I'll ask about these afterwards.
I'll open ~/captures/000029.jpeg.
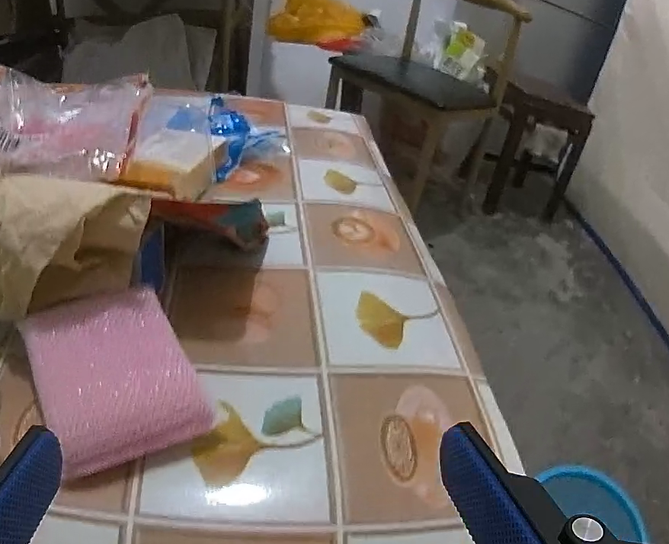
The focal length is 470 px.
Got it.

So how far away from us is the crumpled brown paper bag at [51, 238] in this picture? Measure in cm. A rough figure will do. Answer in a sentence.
The photo places the crumpled brown paper bag at [51, 238] at a depth of 20 cm.
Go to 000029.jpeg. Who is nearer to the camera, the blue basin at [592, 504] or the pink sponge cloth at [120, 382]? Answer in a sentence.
For the blue basin at [592, 504] versus the pink sponge cloth at [120, 382], closer to the camera is the pink sponge cloth.
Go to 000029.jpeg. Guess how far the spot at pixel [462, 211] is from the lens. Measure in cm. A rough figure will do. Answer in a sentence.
From the lens, the spot at pixel [462, 211] is about 149 cm away.
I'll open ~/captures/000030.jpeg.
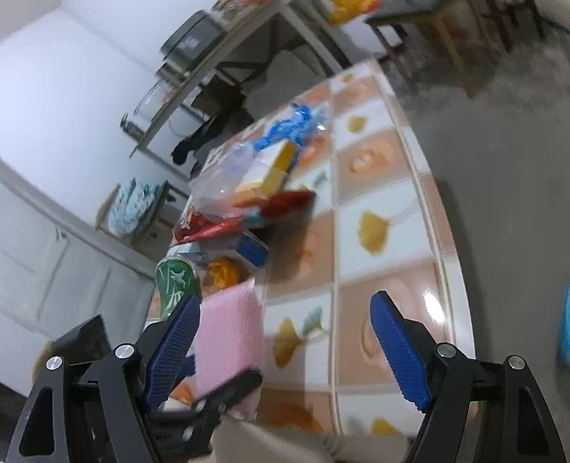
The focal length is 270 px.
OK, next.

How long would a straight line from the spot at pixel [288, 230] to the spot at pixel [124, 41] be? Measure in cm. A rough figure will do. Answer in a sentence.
Going straight from the spot at pixel [288, 230] to the spot at pixel [124, 41] covers 293 cm.
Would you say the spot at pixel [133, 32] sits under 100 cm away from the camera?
No
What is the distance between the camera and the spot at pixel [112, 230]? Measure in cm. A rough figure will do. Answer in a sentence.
From where the picture was taken, the spot at pixel [112, 230] is about 156 cm away.
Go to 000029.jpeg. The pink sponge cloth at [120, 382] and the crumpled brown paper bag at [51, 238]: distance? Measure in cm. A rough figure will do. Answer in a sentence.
A string stretched from the pink sponge cloth at [120, 382] to the crumpled brown paper bag at [51, 238] would measure 8 cm.
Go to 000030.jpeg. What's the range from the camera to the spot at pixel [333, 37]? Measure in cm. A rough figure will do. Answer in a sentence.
In camera coordinates, the spot at pixel [333, 37] has a depth of 136 cm.
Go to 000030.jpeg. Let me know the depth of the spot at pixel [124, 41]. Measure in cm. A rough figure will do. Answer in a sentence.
Relative to the camera, the spot at pixel [124, 41] sits at a depth of 184 cm.
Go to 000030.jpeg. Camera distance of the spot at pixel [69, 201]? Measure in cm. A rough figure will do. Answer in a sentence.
The distance from the camera to the spot at pixel [69, 201] is 141 cm.
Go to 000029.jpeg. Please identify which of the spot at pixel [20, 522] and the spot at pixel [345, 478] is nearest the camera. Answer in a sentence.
Of the spot at pixel [20, 522] and the spot at pixel [345, 478], nearest the camera position is the spot at pixel [20, 522].
